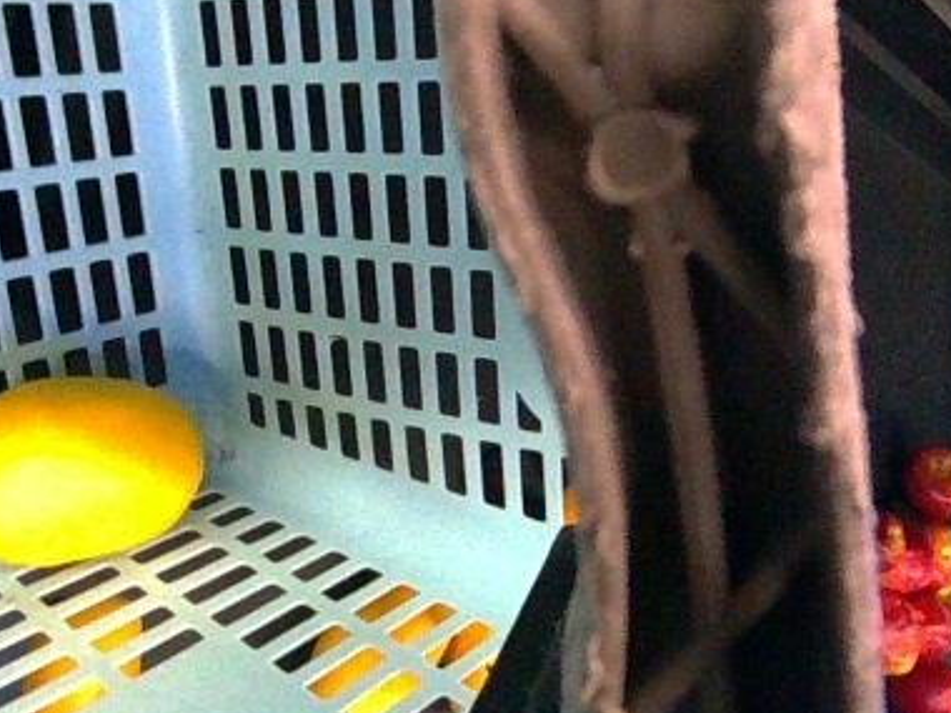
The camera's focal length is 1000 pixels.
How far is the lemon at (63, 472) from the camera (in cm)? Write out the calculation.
Physical size ≈ 5.5 cm
Edge pixels: (42, 378), (83, 561)
Apparent size = √((83 - 42)² + (561 - 378)²) = 188 px
Depth = focal length × physical size / apparent size = 1000 × 5.5 / 188 = 29.3 cm
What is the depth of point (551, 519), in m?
0.280
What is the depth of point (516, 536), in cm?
28.9
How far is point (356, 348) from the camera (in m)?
0.311
